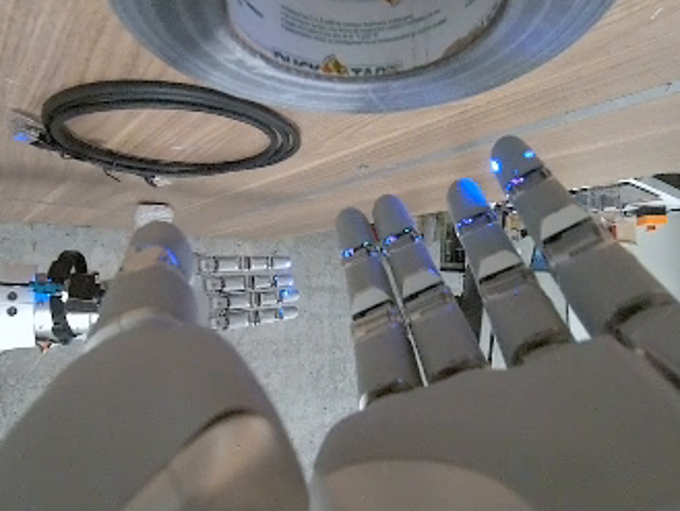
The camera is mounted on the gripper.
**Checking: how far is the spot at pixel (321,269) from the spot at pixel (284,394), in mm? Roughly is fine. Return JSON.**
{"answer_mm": 318}

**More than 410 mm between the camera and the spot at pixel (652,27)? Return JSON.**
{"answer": false}

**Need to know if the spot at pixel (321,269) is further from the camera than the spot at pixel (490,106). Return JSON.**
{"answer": true}

